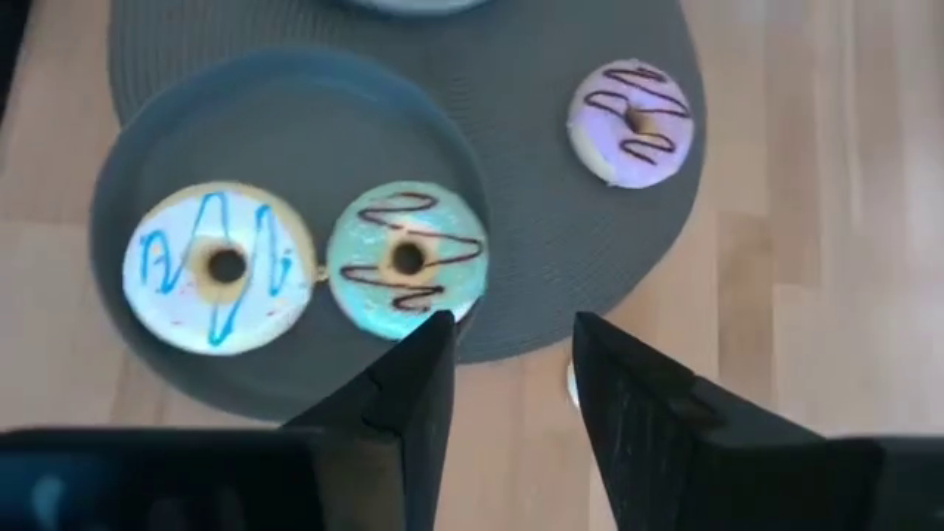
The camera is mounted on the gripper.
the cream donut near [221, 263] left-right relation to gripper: left
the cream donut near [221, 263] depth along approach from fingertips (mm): 110
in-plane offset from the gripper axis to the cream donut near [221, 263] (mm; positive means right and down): [-125, 20]
